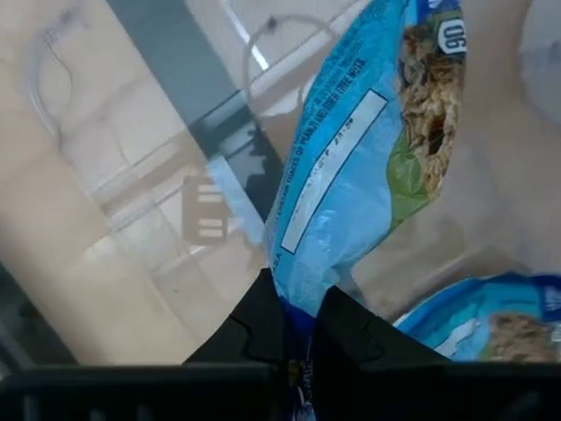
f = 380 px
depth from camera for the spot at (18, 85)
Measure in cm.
15.3
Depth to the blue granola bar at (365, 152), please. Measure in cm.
7.9
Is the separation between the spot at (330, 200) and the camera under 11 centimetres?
yes
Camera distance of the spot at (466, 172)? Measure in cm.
16.0
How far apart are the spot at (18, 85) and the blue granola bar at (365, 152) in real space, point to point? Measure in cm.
15.5
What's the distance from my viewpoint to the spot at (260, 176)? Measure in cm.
16.0
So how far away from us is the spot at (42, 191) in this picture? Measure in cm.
16.1
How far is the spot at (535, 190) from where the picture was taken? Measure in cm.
16.1
